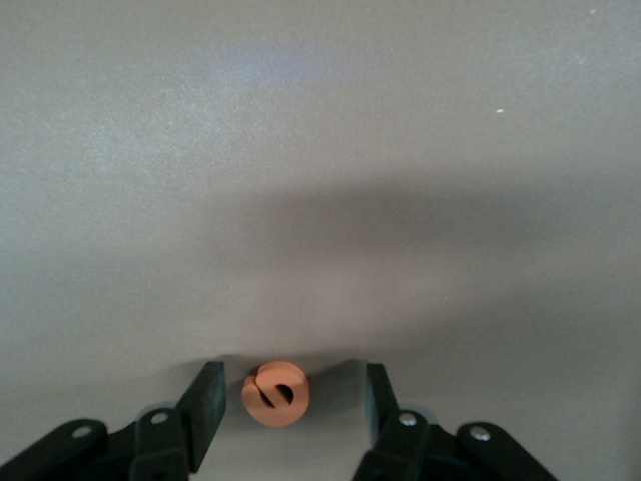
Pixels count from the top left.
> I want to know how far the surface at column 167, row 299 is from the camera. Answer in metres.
0.155 metres.
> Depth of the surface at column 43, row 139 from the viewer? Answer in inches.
5.7 inches.
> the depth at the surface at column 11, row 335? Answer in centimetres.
15.7 centimetres.
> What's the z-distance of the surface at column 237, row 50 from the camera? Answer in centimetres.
14.0 centimetres.
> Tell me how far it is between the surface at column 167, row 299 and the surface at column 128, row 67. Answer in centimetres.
8.8 centimetres.
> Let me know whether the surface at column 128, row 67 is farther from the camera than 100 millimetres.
Yes.
